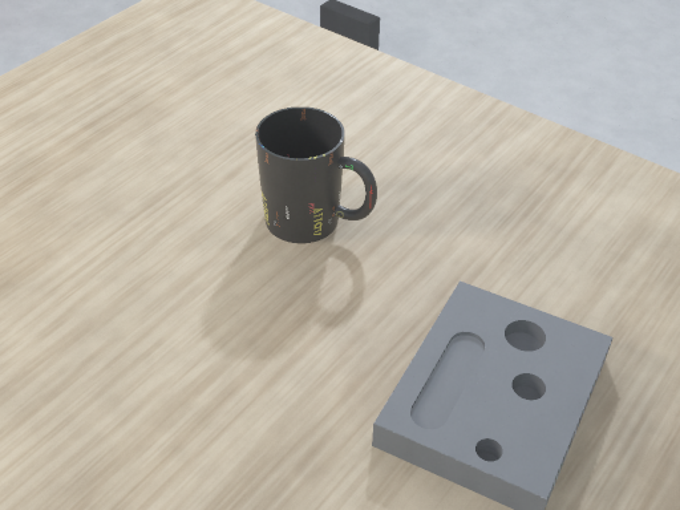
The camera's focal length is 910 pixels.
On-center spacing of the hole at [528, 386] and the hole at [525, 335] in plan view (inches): 1.9 inches
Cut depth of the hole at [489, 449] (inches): 0.7 inches
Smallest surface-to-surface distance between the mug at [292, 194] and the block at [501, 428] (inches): 3.9 inches
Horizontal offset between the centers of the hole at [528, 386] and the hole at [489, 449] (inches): 2.5 inches
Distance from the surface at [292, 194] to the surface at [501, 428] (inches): 10.1 inches
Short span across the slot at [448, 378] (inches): 1.0 inches
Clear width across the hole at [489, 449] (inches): 0.7 inches
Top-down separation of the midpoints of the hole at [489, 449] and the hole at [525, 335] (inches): 4.3 inches
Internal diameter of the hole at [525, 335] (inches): 1.2 inches
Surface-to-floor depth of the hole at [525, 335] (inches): 0.6 inches
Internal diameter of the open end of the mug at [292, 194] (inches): 2.7 inches
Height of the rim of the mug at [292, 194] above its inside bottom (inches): 3.6 inches
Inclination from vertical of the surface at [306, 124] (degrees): 2°
